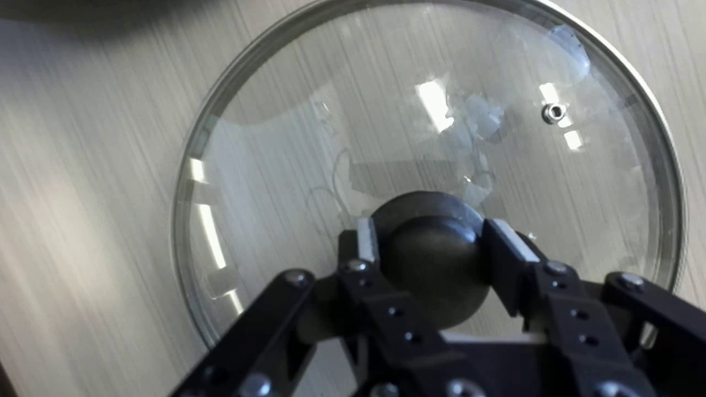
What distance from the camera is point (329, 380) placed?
0.766 feet

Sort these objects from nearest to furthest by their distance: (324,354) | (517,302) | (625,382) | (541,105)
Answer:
(625,382)
(517,302)
(541,105)
(324,354)

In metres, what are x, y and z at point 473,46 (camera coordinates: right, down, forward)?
(0.060, -0.077, 0.203)

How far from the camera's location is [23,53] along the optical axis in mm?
218

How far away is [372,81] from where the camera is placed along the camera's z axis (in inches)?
8.22

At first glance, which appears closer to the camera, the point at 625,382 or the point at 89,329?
the point at 625,382

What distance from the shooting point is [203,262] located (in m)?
0.227

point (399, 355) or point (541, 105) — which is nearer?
point (399, 355)

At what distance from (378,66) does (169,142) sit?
0.119 metres

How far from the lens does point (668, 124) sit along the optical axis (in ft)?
0.666

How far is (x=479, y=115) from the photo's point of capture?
0.207 metres

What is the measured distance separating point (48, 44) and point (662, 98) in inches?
12.52

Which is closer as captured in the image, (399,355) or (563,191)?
(399,355)

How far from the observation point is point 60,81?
219 mm

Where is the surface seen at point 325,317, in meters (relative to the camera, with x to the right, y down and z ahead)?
(-0.008, 0.034, 0.115)

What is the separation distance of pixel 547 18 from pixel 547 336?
0.536 ft

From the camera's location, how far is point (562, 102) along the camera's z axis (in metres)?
0.203

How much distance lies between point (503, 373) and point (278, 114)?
168 mm

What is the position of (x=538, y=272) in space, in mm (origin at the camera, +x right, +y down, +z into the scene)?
(57, 23, 126)

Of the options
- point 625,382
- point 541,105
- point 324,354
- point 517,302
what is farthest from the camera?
point 324,354

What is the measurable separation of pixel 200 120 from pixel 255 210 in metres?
0.055

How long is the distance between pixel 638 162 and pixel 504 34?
0.094m

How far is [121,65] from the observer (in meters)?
0.216
